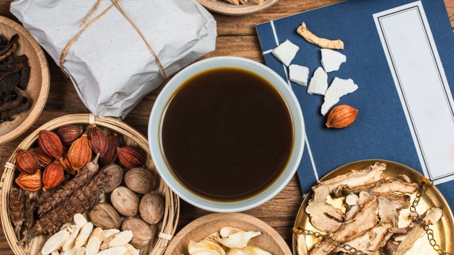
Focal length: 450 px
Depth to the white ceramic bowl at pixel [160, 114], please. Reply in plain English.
The white ceramic bowl at pixel [160, 114] has a depth from the camera of 37 centimeters.
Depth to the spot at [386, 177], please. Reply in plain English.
The spot at [386, 177] has a depth from the camera of 42 centimeters.
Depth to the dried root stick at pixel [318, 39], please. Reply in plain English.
The dried root stick at pixel [318, 39] has a depth from the camera of 43 centimeters.
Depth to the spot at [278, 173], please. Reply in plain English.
The spot at [278, 173] has a depth from the camera of 37 centimeters.
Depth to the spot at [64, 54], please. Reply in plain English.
The spot at [64, 54] has a depth from the camera of 37 centimeters.
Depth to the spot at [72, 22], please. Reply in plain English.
The spot at [72, 22] has a depth from the camera of 37 centimeters.
